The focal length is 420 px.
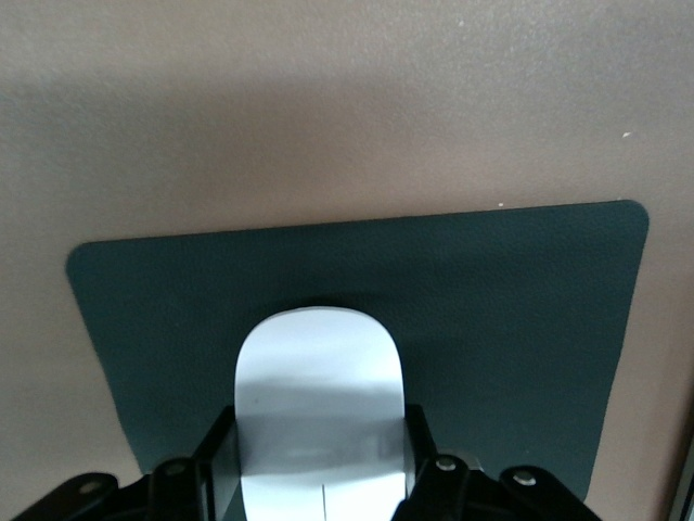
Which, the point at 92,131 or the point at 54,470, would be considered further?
the point at 54,470

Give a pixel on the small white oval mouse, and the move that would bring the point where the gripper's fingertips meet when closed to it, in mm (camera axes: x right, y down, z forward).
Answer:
(318,407), offset (-1, -12, -17)

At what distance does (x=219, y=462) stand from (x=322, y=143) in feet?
0.342

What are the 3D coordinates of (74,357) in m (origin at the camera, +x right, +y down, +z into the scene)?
(-0.105, 0.035, 0.159)

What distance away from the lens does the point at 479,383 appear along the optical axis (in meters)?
0.175

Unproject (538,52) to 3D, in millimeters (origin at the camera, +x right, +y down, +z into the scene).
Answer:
(58, -65, 128)

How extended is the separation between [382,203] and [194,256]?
0.222ft

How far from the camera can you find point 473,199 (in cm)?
14.5

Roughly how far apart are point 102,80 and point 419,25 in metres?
0.095

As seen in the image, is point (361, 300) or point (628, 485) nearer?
point (361, 300)

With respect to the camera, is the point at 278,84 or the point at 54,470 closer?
the point at 278,84

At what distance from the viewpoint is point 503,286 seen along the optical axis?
6.21 inches

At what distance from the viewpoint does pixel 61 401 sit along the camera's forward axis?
6.53 inches

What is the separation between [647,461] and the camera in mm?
200

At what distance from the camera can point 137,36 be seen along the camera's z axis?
0.393ft

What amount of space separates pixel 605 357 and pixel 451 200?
9.8 cm

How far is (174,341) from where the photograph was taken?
15.8cm

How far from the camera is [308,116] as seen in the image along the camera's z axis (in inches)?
5.16
